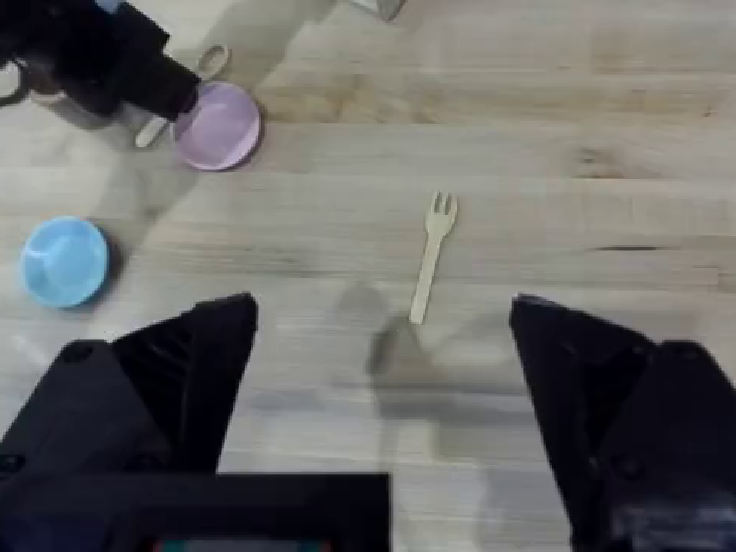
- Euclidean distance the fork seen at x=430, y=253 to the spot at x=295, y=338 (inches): 5.2
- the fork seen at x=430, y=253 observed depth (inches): 18.2
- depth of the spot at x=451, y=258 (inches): 18.2
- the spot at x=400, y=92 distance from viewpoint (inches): 19.1
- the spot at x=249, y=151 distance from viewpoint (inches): 18.9
